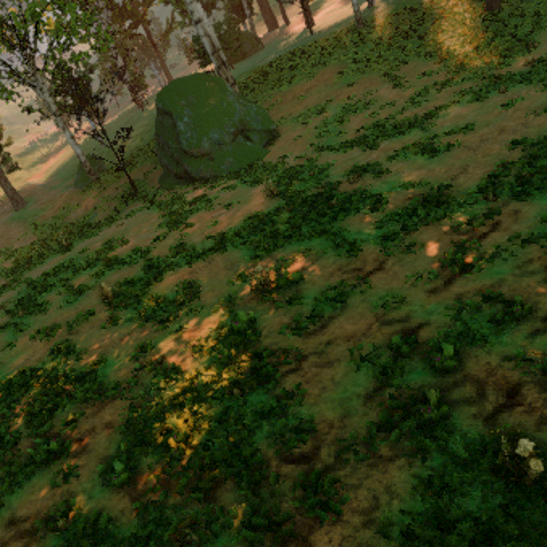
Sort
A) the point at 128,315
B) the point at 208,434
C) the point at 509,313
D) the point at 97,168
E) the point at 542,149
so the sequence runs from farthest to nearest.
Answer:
1. the point at 97,168
2. the point at 542,149
3. the point at 128,315
4. the point at 509,313
5. the point at 208,434

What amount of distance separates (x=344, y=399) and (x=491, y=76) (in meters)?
20.8

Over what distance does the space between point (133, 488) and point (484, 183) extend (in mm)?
13840

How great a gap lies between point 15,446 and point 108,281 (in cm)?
896

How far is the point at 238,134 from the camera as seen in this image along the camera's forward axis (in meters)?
30.2

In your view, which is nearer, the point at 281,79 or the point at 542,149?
the point at 542,149

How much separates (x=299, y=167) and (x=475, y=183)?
904cm

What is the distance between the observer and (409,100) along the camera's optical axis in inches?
1087

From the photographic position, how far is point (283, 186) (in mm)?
22885

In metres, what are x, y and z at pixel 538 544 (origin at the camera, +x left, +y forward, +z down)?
(-3.35, 6.78, 3.51)

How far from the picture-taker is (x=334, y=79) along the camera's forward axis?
32888mm

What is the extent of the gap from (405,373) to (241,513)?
423 cm

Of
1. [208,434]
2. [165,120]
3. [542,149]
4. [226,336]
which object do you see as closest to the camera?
[208,434]

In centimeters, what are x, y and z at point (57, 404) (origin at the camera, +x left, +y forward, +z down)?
(599, 1326, 361)

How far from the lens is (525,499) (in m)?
7.35

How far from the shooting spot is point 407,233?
15.8 metres

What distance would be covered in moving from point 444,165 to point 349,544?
49.8 ft

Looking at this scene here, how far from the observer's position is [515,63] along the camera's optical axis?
2638 centimetres

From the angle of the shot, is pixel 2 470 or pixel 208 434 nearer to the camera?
pixel 208 434

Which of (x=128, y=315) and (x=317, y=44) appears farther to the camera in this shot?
(x=317, y=44)

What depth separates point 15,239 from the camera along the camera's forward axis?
34977 millimetres

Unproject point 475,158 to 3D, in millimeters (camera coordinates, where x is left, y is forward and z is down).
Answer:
(-6617, 19333, -3693)

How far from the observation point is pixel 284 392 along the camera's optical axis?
35.7ft
